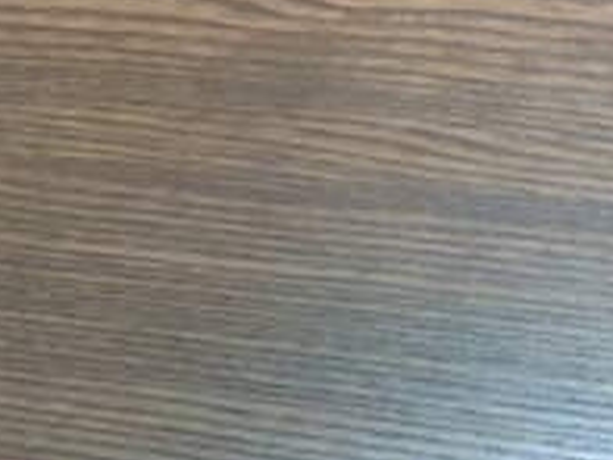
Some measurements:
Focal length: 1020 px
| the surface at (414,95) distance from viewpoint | 0.29 meters |
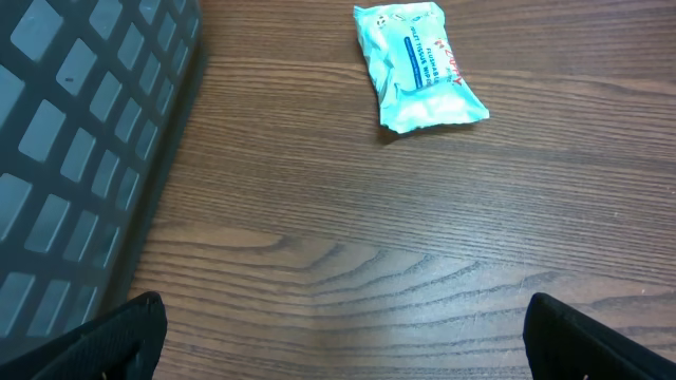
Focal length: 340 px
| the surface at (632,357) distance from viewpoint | 0.06 meters |
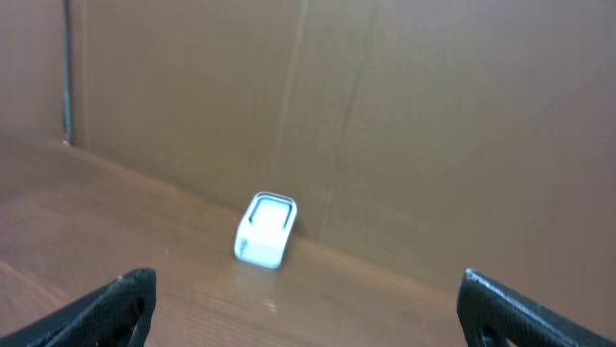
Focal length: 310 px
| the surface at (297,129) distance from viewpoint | 0.66 meters |
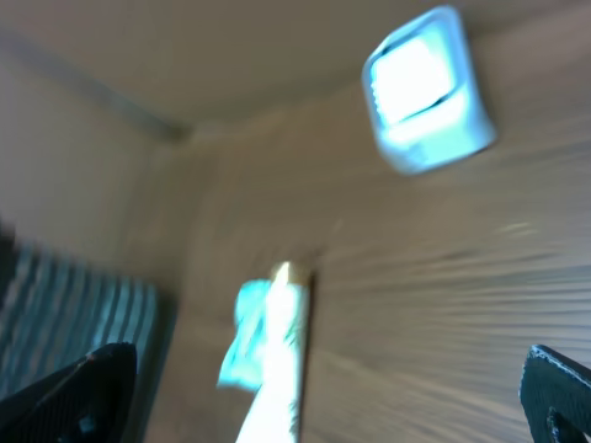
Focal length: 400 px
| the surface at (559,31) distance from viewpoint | 0.36 meters |
